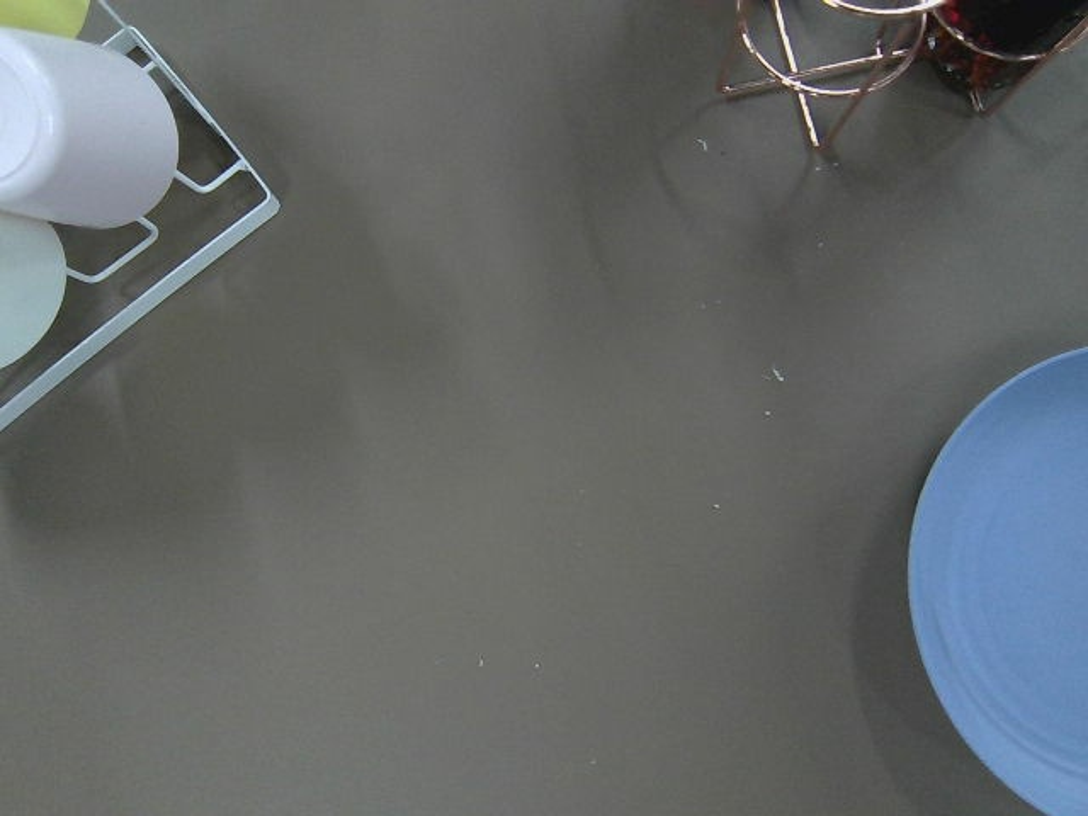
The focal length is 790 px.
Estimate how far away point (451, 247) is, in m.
0.413
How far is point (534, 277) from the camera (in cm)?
40.9
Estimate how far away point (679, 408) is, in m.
0.397
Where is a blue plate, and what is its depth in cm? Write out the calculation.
Position in the image: (998, 536)
Endpoints: (998, 390), (998, 776)
Size in pixels = 776 - 390 = 386 px
Actual size ≈ 17.4 cm
Depth = focal length * actual size / size in pixels = 790 * 17.4 / 386 = 35.6 cm
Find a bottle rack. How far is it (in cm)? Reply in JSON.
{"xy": [123, 281], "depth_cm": 41.5}
